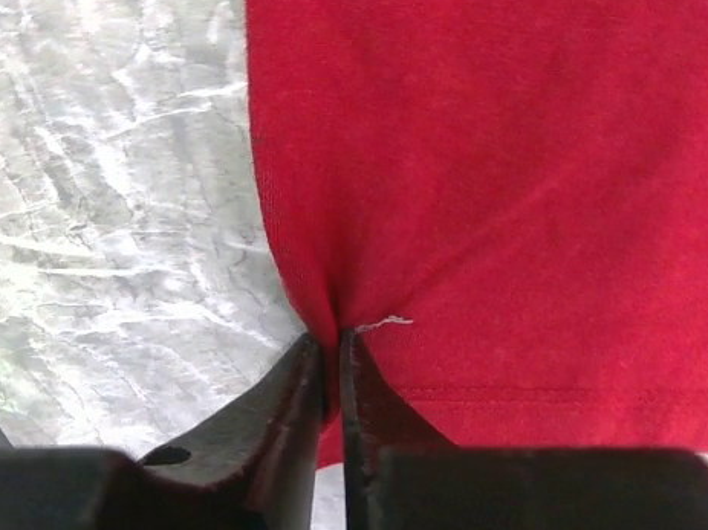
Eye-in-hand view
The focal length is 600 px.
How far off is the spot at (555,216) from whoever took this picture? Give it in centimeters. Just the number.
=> 13.5
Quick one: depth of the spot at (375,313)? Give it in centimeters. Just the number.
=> 14.7
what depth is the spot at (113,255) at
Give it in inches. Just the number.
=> 5.4
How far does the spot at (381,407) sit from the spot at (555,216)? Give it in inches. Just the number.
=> 2.6
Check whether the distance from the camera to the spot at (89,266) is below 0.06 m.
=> No.
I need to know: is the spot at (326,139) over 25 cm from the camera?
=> No.
